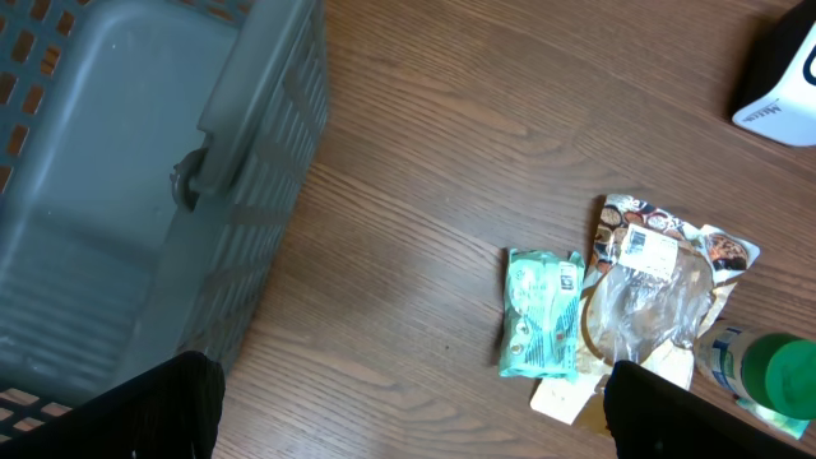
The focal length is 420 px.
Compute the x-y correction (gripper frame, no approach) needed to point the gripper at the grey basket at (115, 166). 269 mm to the left and 40 mm down.
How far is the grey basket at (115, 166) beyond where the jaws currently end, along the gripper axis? 291 mm.
